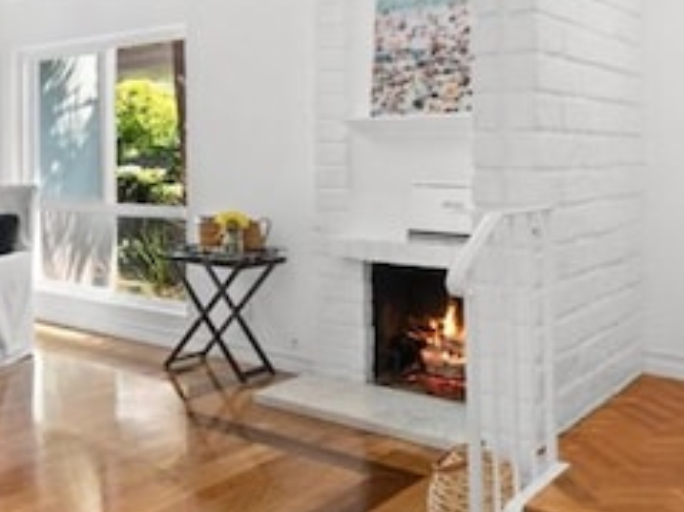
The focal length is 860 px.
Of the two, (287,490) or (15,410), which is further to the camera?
(15,410)

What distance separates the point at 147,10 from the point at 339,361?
2450mm

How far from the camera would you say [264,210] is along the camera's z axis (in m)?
4.70

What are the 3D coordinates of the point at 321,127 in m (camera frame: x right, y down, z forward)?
(-0.12, -0.66, 4.38)

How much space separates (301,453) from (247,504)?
541 millimetres

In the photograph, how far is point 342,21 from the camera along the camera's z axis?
4.31 meters

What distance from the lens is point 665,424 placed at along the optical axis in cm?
311

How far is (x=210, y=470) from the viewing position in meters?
3.25

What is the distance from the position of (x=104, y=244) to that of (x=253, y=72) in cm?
175

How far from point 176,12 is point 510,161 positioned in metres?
2.99

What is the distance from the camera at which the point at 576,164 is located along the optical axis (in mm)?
2954

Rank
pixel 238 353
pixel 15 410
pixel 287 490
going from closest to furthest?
pixel 287 490 < pixel 15 410 < pixel 238 353

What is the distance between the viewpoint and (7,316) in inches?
181

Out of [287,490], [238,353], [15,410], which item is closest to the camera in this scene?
[287,490]

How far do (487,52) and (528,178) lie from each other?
396 mm

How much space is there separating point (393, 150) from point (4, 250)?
230cm

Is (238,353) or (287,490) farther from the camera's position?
(238,353)

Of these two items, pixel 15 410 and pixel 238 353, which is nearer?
pixel 15 410

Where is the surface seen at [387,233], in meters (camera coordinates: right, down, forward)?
(0.19, -0.12, 4.37)

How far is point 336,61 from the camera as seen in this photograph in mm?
4334

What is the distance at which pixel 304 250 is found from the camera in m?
4.57

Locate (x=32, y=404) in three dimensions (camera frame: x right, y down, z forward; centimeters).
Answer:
(-147, 70, 394)

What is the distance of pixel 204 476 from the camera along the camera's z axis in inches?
126
